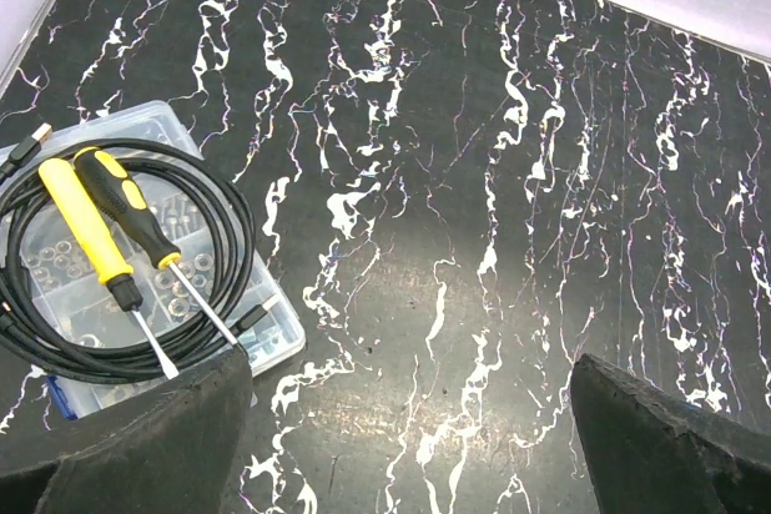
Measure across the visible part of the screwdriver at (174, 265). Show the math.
Physical size ~ 14.3 cm
Endpoints: (81, 151), (237, 342)
Apparent size = sqrt((237 - 81)**2 + (342 - 151)**2) = 247 px
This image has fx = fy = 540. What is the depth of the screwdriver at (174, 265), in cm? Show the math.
Depth = focal length * physical size / apparent size = 540 * 14.3 / 247 = 31.3 cm
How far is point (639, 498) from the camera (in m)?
0.105
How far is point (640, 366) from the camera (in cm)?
45.6
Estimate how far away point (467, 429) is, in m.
0.398
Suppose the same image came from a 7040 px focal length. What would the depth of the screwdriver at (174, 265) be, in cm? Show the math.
Depth = focal length * physical size / apparent size = 7040 * 14.3 / 247 = 407.6 cm
